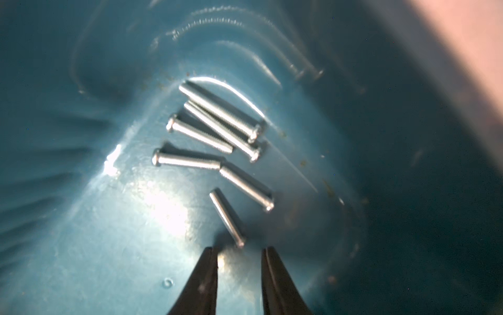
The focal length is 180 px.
What is the depth gap between the gripper fingertips and the long thin silver screw located at (252, 131), along the approach direction only? A rough figure will do.
About 2 centimetres, forward only.
Lining up with the long thin silver screw located at (252, 131) — what's the left/right and up/down move for the gripper? A rough figure will do.
Correction is 0 centimetres right and 6 centimetres up.
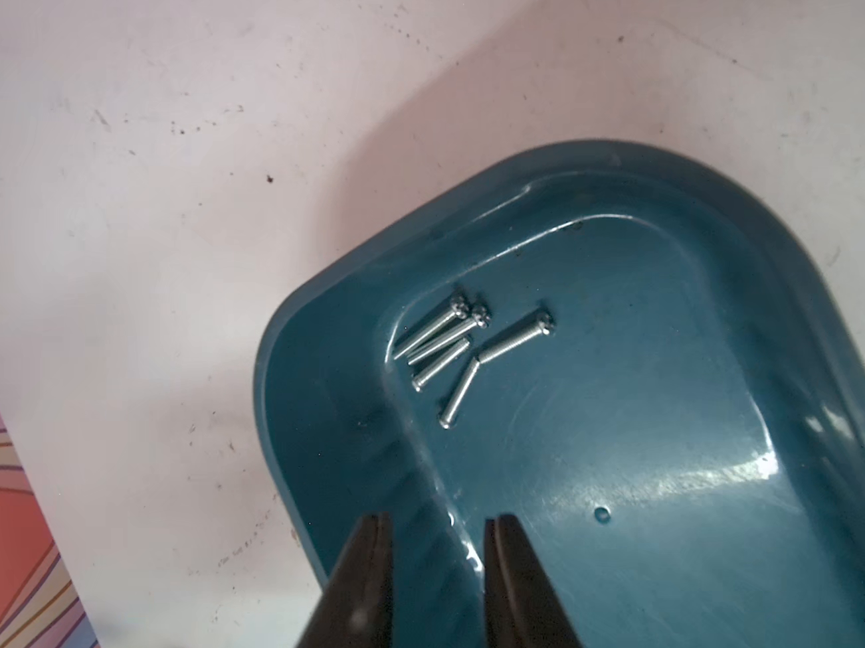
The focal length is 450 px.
What is the depth gap between the gripper fingertips and the long thin silver screw located at (461, 347), along the approach direction only? A rough figure will do.
About 10 centimetres, forward only.
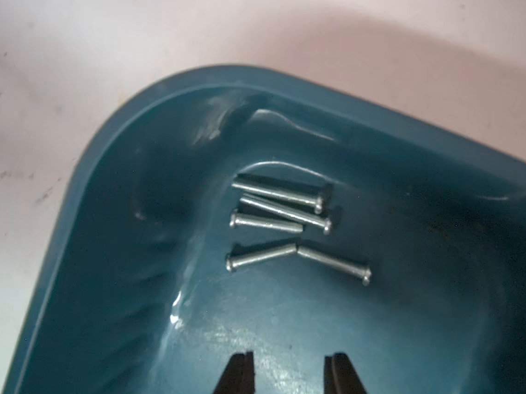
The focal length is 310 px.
What is the depth gap between the gripper fingertips and the long thin silver screw located at (361, 271), along the approach direction only? A rough figure will do.
About 5 centimetres, forward only.
